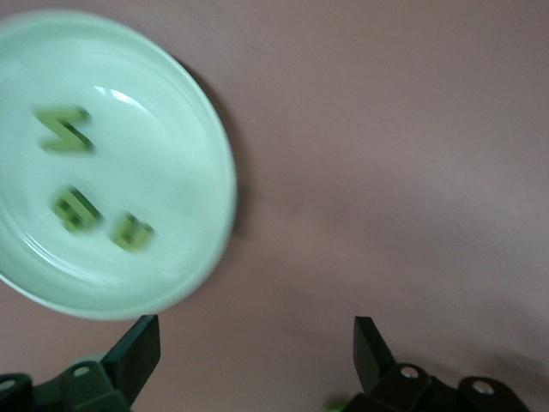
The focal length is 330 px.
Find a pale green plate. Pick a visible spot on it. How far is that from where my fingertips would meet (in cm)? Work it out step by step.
Where the fingertips would meet: pixel (256, 335), depth ≈ 16.4 cm
Pale green plate: pixel (198, 146), depth ≈ 22.7 cm
Forward = object depth − fingertip depth = 22.7 − 16.4 = 6.3 cm
Right of the fingertips ≈ -4.3 cm
Down from the fingertips ≈ -10.6 cm
Total distance = √(forward² + right² + down²) = √(6.3² + (-4.3)² + (-10.6)²) = 13.1 cm
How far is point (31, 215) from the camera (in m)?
0.246
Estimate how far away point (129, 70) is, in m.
0.217
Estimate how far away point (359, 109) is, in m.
0.227
